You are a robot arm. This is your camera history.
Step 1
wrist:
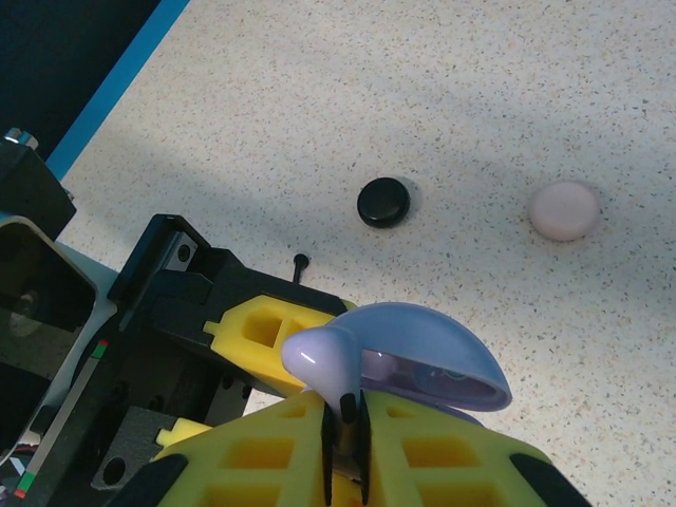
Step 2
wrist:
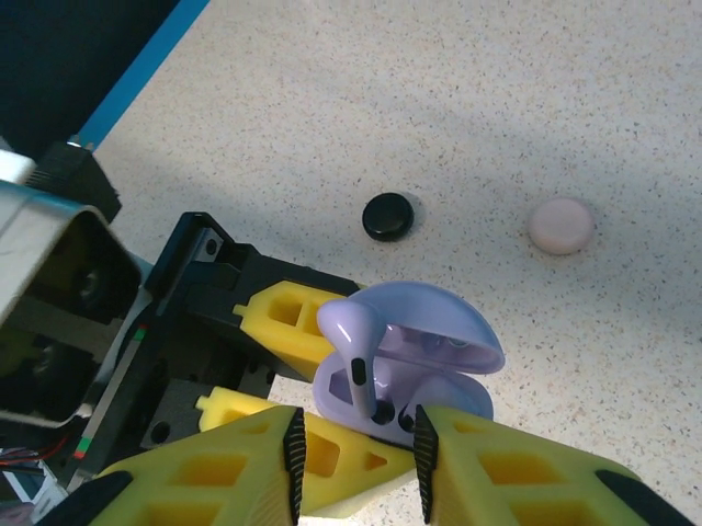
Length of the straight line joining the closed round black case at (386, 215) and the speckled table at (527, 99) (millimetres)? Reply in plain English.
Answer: Around 182 mm.
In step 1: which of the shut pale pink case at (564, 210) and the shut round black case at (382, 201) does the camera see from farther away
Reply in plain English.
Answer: The shut round black case is the more distant one.
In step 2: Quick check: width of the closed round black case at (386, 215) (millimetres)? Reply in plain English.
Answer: Roughly 48 mm.
